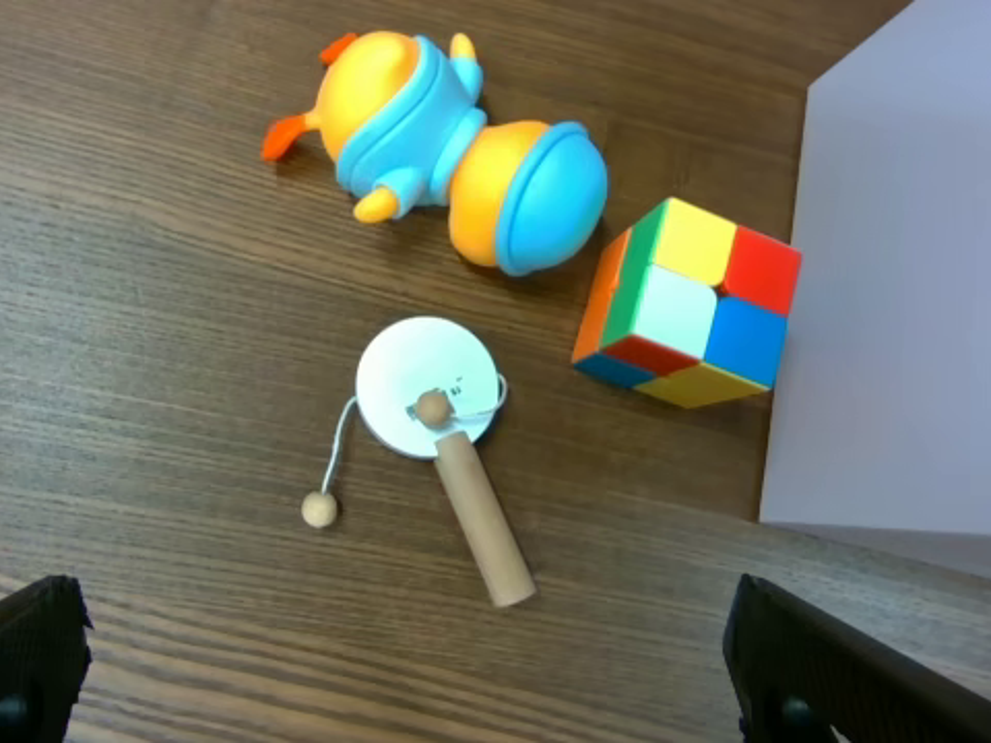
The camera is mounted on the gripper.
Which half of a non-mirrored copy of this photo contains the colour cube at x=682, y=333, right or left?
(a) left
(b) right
b
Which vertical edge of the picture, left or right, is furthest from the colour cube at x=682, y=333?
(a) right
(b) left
b
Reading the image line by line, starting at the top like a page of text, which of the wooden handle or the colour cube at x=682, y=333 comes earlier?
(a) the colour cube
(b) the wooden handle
a
